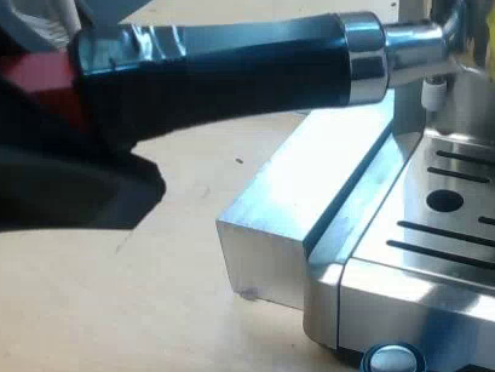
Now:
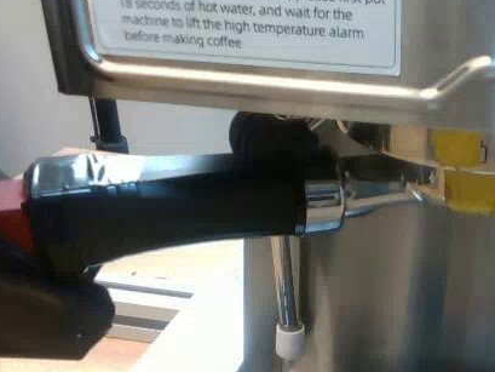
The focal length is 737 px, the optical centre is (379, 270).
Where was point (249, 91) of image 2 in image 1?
out of view
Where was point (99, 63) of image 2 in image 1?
out of view
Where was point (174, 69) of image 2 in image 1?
out of view
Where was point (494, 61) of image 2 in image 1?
out of view
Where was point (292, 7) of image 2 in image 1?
out of view
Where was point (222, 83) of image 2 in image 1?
out of view
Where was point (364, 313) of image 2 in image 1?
out of view
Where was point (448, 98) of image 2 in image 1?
out of view
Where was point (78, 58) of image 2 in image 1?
out of view
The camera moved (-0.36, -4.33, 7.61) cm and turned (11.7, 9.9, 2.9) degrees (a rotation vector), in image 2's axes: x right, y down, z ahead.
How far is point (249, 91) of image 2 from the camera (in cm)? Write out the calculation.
In image 1: out of view, so can't triangulate
Depth ≈ 16.7 cm
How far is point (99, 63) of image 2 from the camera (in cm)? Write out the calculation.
In image 1: out of view, so can't triangulate
Depth ≈ 17.1 cm
